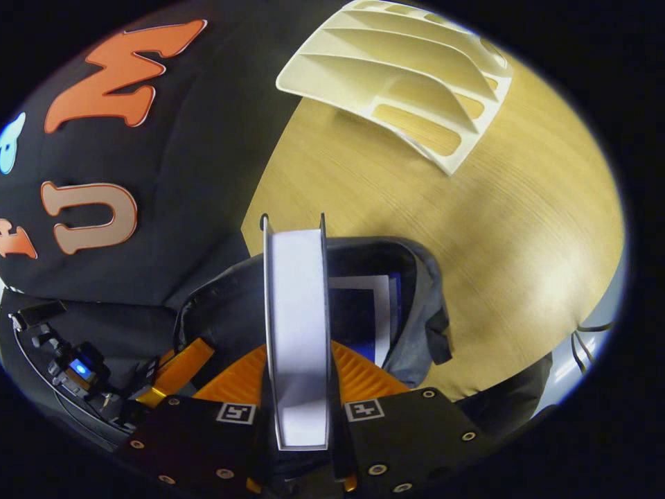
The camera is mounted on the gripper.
depth of the open schoolbag @ (421, 278)
=> 23.5 centimetres
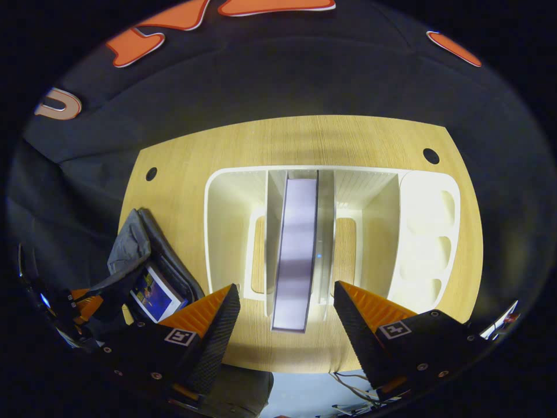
depth of the grey schoolbag @ (137, 255)
=> 36.5 centimetres
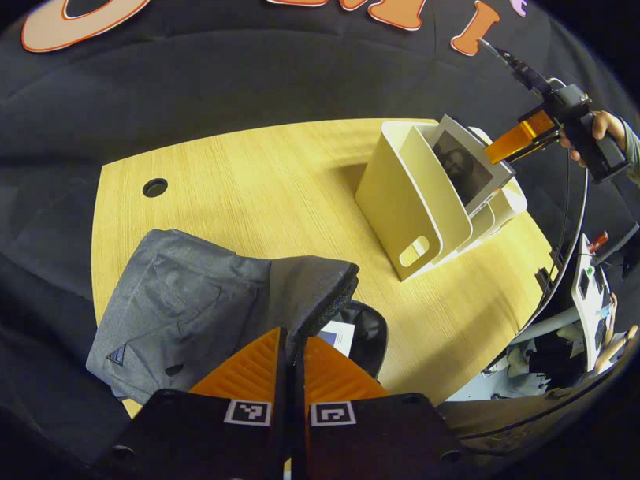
depth of the wooden worktop @ (258, 180)
=> 50.2 centimetres
